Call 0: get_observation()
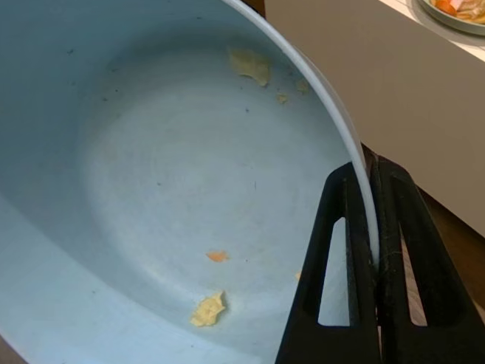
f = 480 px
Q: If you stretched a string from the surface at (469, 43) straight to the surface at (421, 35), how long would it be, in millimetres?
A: Around 71 millimeters.
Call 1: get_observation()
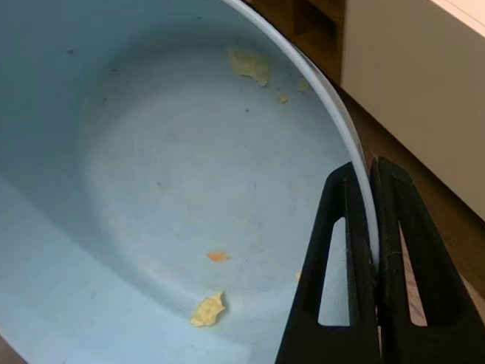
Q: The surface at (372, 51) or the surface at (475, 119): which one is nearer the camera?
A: The surface at (475, 119).
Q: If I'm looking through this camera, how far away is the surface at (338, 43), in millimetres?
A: Around 930 millimeters.
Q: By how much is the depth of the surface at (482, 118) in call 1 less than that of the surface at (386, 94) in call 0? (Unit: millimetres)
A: 104 millimeters.
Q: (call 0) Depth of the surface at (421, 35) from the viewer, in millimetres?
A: Around 631 millimeters.
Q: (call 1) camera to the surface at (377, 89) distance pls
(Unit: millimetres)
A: Around 885 millimeters.
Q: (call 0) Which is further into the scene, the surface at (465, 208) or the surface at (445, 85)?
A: The surface at (465, 208).
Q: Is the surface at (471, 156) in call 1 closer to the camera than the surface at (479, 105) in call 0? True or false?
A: False.
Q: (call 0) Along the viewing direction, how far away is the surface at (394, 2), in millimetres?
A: Around 657 millimeters.
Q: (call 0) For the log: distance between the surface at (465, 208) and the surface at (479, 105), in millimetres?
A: Around 209 millimeters.
